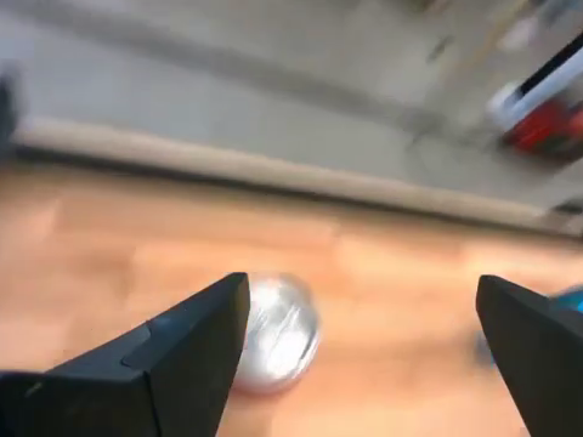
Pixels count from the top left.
Prompt: What's the z-distance of the surface at (299,174) from the camera? In meters, please.
Response: 0.38 m.

Prompt: What depth would a depth sensor at the camera report for the surface at (146,262)? In meters, please.
Response: 0.31 m.

Prompt: Depth check: is the surface at (40,193) in front of the surface at (61,73) from the camera's point of view?
Response: Yep.

Prompt: Looking at this photo, what's the depth of the surface at (356,165)? In meters, please.
Response: 1.54 m.

Prompt: distance from the surface at (299,174) to the surface at (146,262)? In meters, please.
Response: 0.16 m.

